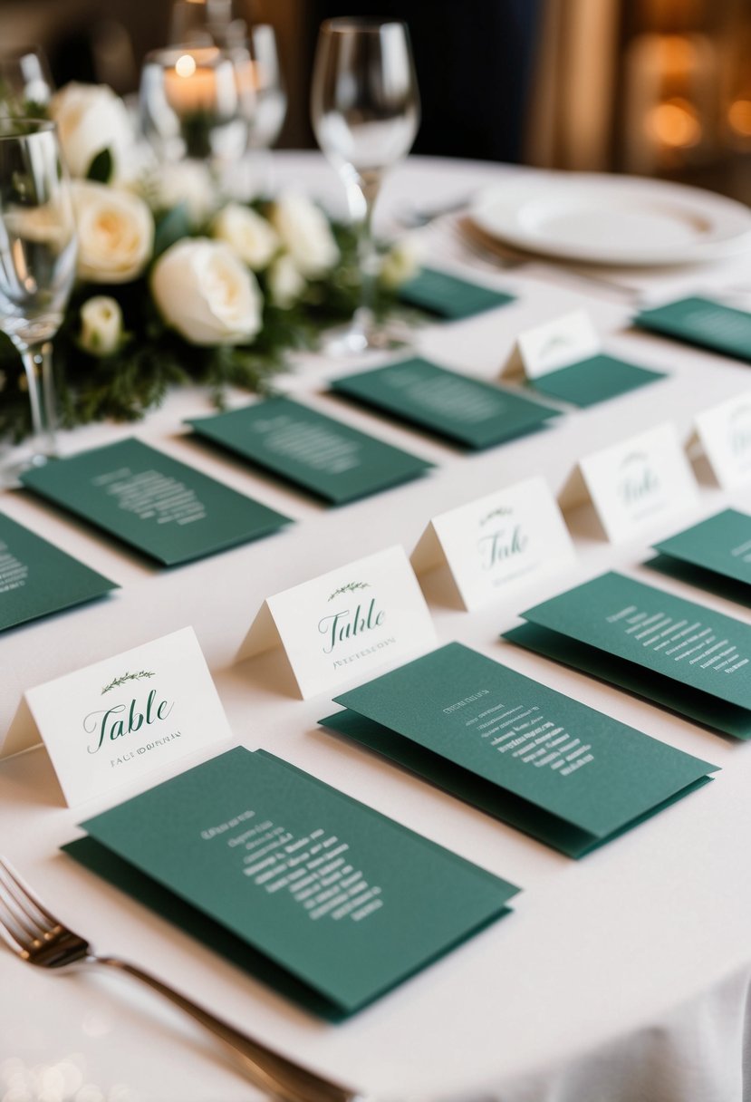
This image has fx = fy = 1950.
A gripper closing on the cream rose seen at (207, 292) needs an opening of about 2.7 inches.
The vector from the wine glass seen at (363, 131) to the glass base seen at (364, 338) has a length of 5.1 inches.
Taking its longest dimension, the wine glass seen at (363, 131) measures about 7.6 inches.
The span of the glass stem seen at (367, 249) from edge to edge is 0.4 inches.
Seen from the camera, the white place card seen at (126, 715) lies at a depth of 32.3 inches.
